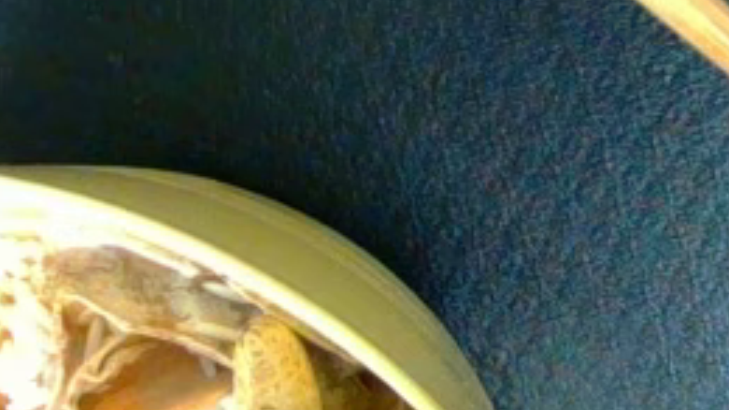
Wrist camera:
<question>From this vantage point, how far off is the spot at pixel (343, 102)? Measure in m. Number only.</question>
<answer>0.126</answer>
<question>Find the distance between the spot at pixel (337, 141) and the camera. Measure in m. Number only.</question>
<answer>0.128</answer>
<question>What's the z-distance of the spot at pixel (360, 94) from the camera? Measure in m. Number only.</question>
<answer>0.125</answer>
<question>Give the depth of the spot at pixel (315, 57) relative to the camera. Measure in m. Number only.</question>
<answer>0.125</answer>
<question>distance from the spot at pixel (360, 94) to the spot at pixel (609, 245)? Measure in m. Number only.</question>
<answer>0.040</answer>
